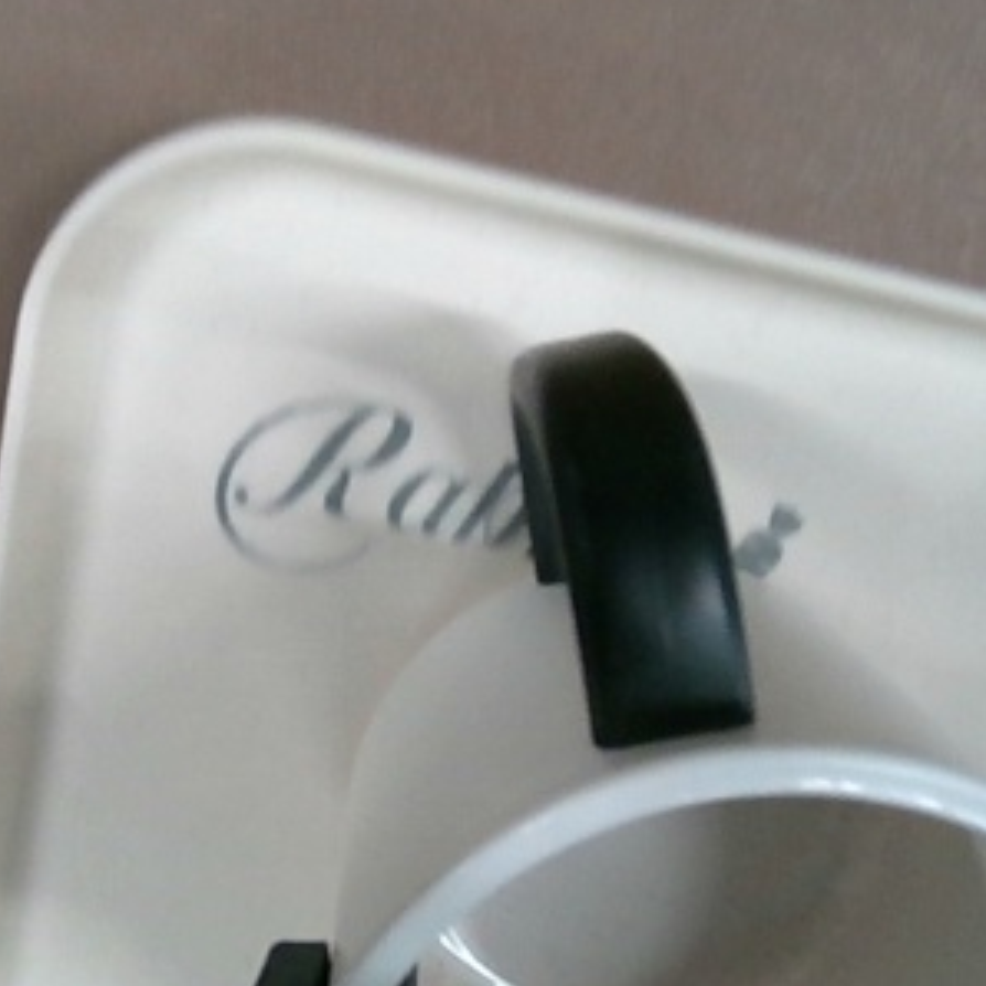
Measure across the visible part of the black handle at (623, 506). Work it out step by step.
Actual span ≈ 4.2 cm
Edge pixels: (594, 335), (664, 736)
Span in pixels = √((664 - 594)² + (736 - 335)²) = 407 px
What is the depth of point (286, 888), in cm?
20.4
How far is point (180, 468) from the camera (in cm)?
18.3
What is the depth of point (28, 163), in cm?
17.4
